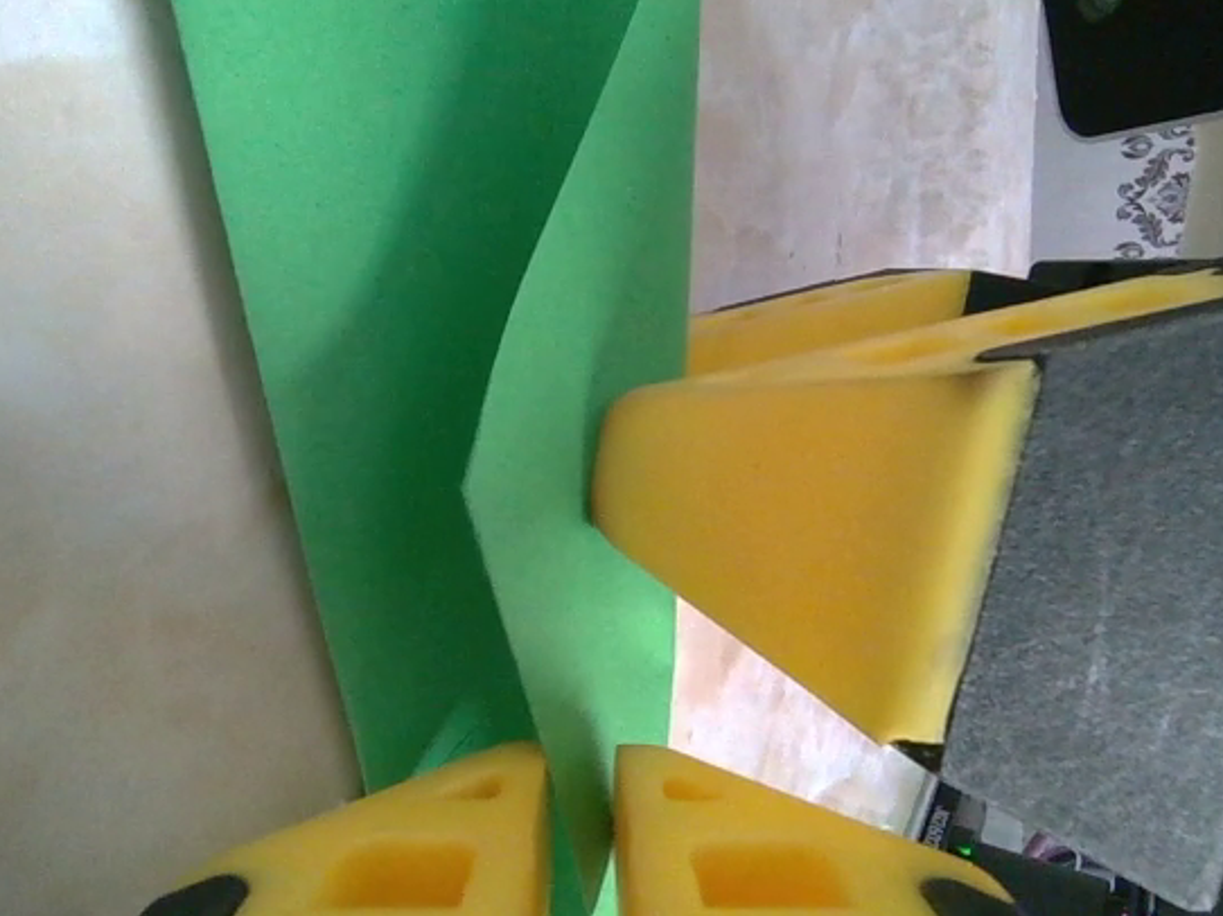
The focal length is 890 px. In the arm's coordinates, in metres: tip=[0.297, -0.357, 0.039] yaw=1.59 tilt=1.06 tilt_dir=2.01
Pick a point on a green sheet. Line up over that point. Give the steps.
Green sheet: at (443, 104)
Spot straight below the gripper: (583, 787)
Gap right in the image ≈ -0.007 m
Gap up in the image ≈ 0.070 m
Image right, in the arm's axes = (cos(yaw), sin(yaw)) = (cos(1.59), sin(1.59)) = (-0.019, 1.000)
Image up, in the arm's axes = (-sin(yaw), cos(yaw)) = (-1.000, -0.019)
Move = gap right × image right + gap up × image up = -0.007 × (-0.019, 1.000) + 0.070 × (-1.000, -0.019) = (-0.070, -0.008) m
Goal = tip + move = (0.297, -0.357) + (-0.070, -0.008) = (0.227, -0.365) m
Distance to move = √((-0.070)² + (-0.008)²) = 0.070 m
Already lined up (within 0.02 m)? 0.070 ≥ 0.02, so no
